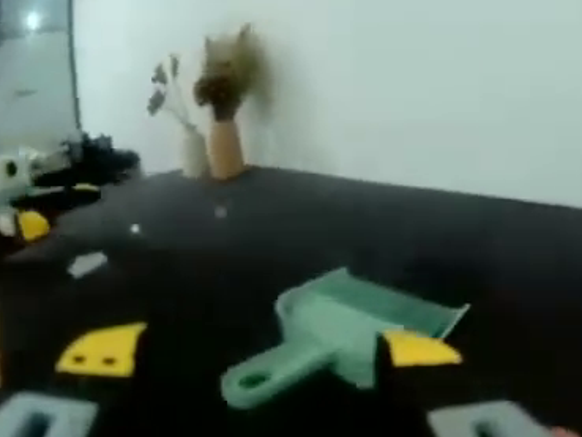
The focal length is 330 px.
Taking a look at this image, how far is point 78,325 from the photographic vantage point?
0.895 ft

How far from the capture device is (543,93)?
383 mm

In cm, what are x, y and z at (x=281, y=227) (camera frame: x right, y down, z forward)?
(-1.4, 1.4, 48.5)

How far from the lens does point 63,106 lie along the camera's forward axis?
6.765 ft

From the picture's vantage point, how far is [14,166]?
1.089ft

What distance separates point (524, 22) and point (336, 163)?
0.485 metres

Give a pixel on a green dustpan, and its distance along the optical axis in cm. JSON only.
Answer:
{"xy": [360, 327], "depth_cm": 24.1}

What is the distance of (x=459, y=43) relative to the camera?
44.7 centimetres

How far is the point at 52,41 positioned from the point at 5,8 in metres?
0.562

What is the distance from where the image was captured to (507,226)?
394 mm

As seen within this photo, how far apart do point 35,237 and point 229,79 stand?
1.810 ft

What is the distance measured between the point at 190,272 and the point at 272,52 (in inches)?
23.03

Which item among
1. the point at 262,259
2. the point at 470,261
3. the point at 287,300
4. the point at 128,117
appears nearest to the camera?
the point at 287,300

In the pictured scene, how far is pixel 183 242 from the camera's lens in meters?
0.458

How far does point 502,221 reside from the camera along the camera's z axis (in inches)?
16.16

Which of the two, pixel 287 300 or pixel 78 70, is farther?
pixel 78 70

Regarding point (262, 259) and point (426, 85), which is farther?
point (426, 85)

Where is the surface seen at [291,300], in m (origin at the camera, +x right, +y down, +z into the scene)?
(0.001, 0.071, 0.281)

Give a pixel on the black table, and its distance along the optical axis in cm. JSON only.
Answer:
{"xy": [538, 283], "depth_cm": 26.7}
